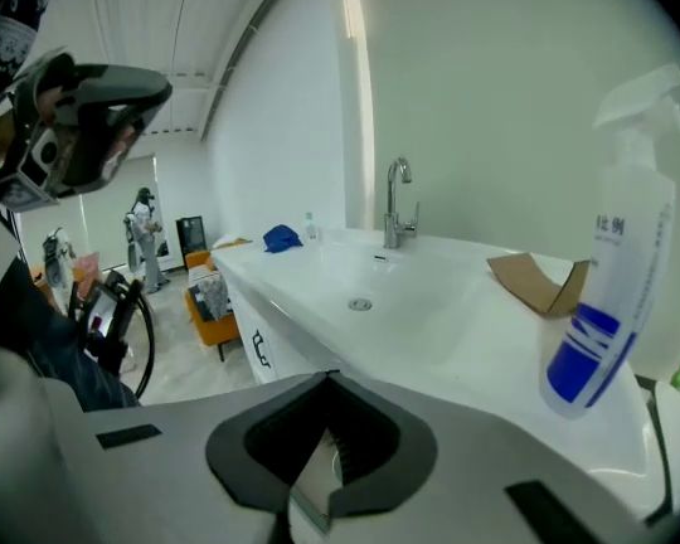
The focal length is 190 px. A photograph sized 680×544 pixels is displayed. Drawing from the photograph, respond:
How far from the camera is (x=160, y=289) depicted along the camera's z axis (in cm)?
215.1

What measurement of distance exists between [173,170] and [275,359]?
4203 millimetres

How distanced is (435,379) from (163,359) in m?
1.720

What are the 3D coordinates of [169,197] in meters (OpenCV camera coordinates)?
(-3.163, -1.443, 2.625)

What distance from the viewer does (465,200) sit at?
58.3cm

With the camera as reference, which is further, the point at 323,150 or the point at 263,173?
the point at 263,173

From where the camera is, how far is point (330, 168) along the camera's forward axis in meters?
0.781

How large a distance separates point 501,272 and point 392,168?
0.383m

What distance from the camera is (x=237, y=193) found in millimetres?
1794

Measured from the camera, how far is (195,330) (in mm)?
1342

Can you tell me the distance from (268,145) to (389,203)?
108.9cm

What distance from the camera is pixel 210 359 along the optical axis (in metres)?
1.062

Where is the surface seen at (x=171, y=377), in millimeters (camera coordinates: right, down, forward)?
(-1099, 689, 865)

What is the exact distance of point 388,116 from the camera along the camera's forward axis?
0.678 m

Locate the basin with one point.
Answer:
[362, 296]

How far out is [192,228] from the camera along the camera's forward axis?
2.779 metres

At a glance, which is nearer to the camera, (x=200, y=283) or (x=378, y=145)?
(x=378, y=145)

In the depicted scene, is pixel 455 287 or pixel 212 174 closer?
pixel 455 287
